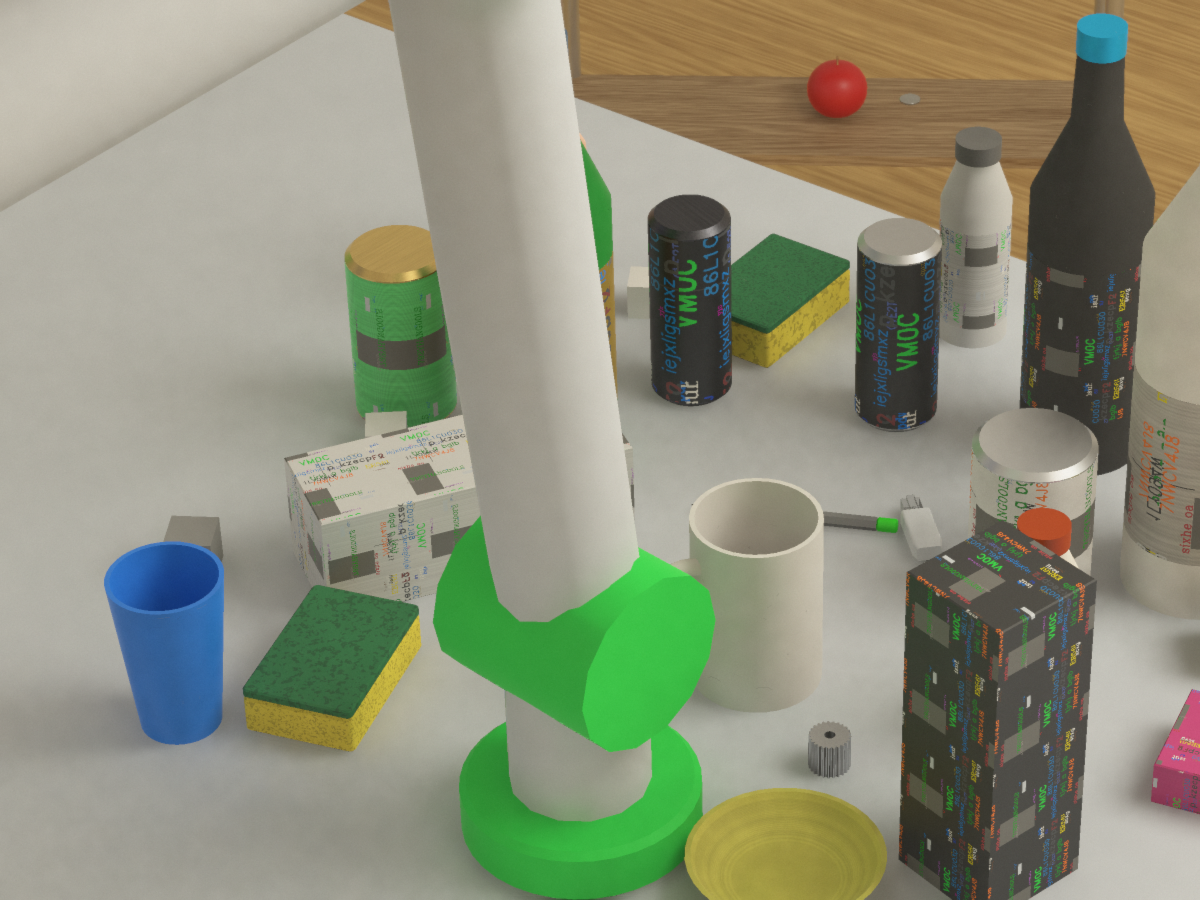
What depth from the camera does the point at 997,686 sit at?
1.825 metres

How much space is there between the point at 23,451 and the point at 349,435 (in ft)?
0.691

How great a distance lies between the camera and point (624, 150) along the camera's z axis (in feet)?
8.522

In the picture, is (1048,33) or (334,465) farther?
(1048,33)

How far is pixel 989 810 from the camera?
1875mm

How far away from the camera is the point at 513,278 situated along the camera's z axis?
171.6 centimetres

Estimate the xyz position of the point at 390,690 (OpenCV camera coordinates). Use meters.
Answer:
(-0.123, 0.141, 2.091)

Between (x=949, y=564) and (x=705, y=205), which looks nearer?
(x=949, y=564)

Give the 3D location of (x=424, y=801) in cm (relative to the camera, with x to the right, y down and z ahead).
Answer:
(-9.9, 19.8, 201.7)

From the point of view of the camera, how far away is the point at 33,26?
147.2 centimetres

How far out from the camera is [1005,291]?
93.02 inches

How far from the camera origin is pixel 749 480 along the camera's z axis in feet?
6.785

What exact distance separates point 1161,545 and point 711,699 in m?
0.283

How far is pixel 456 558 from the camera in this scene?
1904 mm

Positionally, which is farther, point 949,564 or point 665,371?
point 665,371

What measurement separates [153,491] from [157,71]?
0.800 m

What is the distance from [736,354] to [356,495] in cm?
34.6
